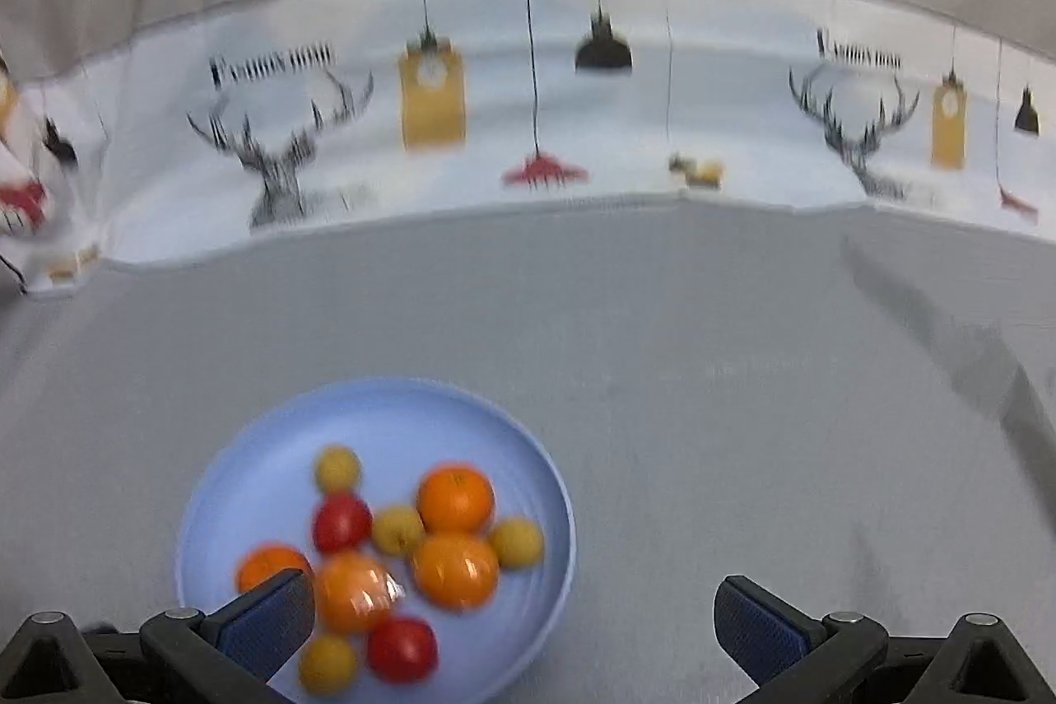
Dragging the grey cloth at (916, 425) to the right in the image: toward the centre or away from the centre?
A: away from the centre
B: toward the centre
A
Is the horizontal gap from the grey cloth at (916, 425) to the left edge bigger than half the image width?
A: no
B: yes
B
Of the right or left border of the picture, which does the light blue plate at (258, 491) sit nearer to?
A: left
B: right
A
